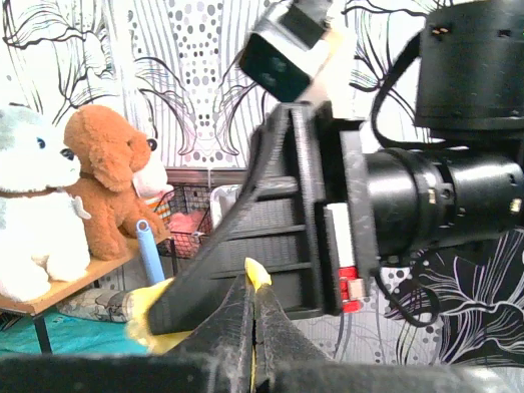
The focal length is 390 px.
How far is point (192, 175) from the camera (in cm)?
83.6
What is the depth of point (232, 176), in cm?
79.7
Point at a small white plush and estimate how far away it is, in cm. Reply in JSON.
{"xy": [25, 241], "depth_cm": 47.2}
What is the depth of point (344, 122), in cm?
16.5
